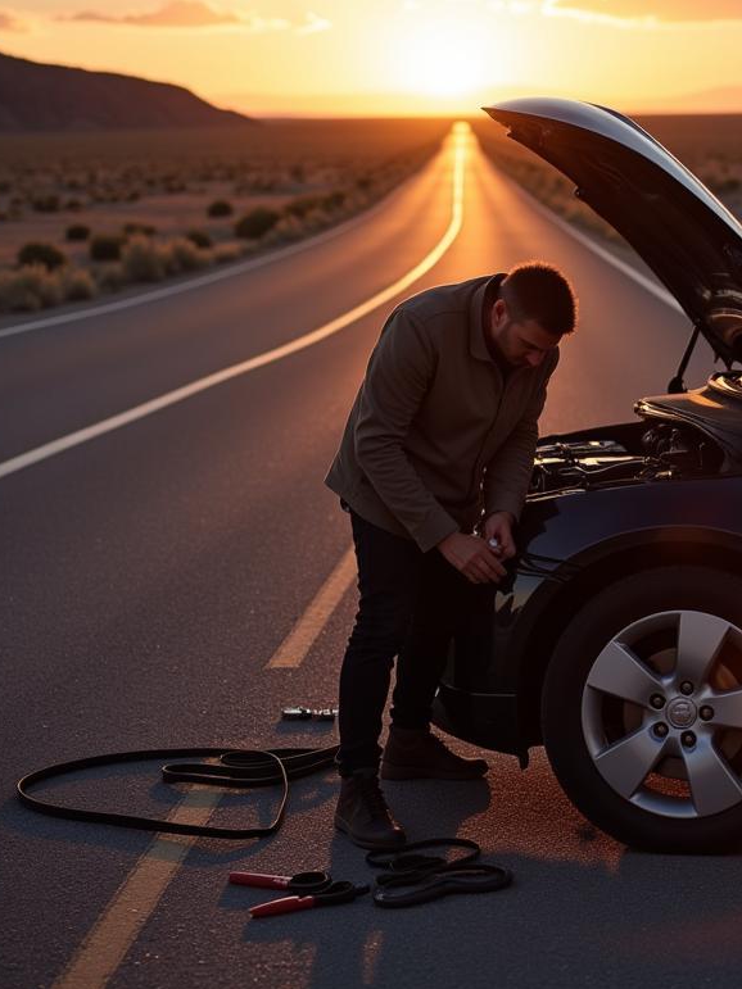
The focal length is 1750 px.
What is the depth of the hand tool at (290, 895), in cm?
463.3
